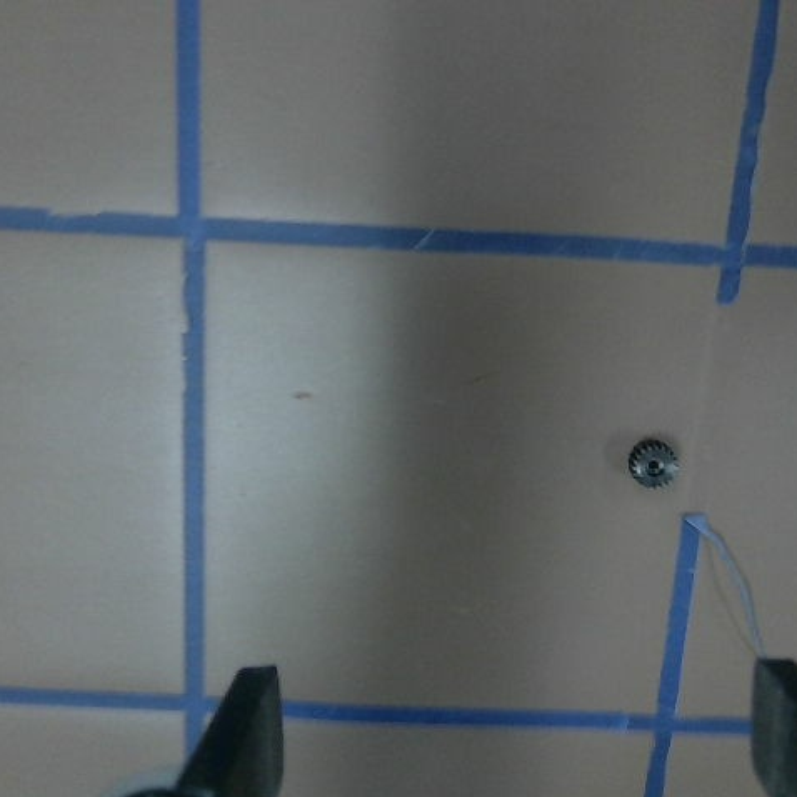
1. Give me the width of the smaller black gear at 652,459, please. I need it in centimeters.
2.4 centimeters.
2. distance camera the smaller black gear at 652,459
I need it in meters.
0.363 meters.
